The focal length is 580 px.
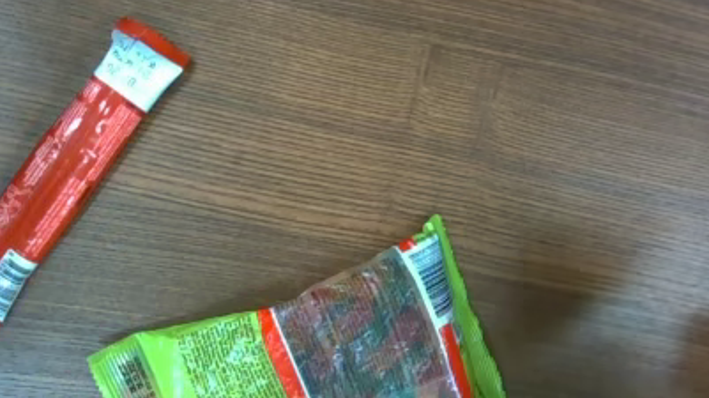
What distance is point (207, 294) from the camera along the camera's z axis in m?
0.26

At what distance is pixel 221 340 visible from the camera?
250 millimetres

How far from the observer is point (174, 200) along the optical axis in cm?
25.8

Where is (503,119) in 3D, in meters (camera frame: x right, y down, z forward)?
(0.071, -0.038, 0.291)

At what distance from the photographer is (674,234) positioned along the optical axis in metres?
0.32

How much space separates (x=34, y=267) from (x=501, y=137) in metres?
0.23

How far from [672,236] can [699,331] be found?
56 millimetres

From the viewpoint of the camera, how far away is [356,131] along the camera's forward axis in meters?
0.28

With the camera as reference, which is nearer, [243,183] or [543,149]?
[243,183]

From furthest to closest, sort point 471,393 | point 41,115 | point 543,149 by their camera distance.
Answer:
point 543,149 > point 471,393 > point 41,115

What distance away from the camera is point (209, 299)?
26.3 cm

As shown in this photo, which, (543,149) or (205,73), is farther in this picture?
(543,149)

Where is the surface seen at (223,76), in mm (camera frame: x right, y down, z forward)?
(-60, -55, 261)

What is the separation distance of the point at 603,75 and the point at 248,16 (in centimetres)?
17.7

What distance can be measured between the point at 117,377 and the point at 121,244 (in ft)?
0.20

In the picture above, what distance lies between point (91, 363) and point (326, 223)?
128 millimetres

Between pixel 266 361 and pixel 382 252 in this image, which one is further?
pixel 382 252

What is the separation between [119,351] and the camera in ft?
0.82

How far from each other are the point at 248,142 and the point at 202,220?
42mm

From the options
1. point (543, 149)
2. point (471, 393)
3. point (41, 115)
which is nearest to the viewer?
point (41, 115)

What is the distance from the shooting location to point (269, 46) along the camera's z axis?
265mm

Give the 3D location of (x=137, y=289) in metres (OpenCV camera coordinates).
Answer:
(-0.101, 0.042, 0.256)

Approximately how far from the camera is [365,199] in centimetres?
27.8
